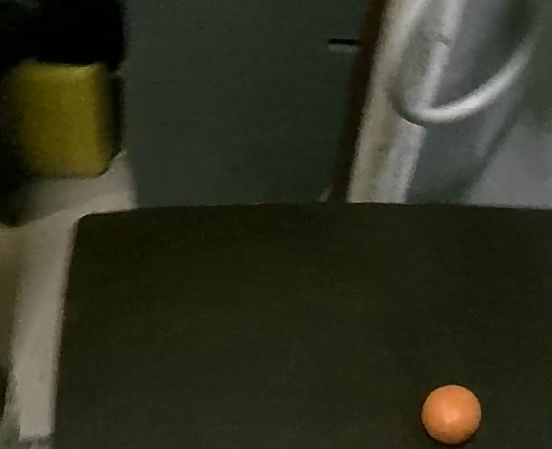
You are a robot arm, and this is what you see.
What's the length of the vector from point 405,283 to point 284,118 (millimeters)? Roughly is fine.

distance from point 405,283 to point 284,118 is roughly 787 millimeters

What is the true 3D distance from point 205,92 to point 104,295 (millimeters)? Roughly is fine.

Going straight from point 205,92 to point 104,295 covers 764 millimeters.

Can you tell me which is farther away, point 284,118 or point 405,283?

Seen from the camera, of point 284,118 and point 405,283 the further one is point 284,118.

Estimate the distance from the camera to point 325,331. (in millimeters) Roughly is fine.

Relative to the camera, point 325,331 sits at a depth of 349 millimeters.

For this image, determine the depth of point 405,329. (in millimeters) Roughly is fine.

Measured from the camera, point 405,329 is 355 millimeters away.

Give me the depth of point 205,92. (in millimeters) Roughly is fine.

Point 205,92 lies at roughly 1060 millimeters from the camera.

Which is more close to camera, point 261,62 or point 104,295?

The nearer to the camera, of point 261,62 and point 104,295, is point 104,295.

